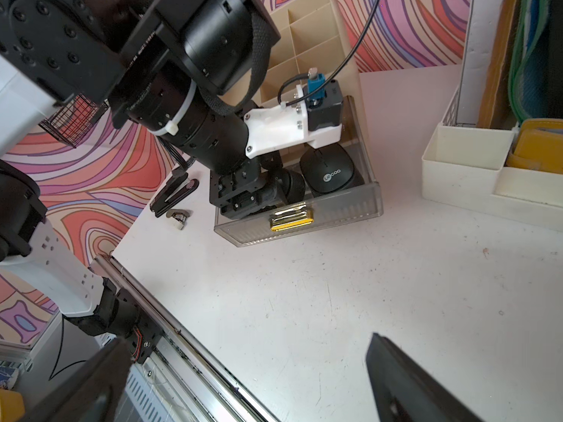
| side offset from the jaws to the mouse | right 3.6 in |
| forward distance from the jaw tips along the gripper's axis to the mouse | 8.9 in |
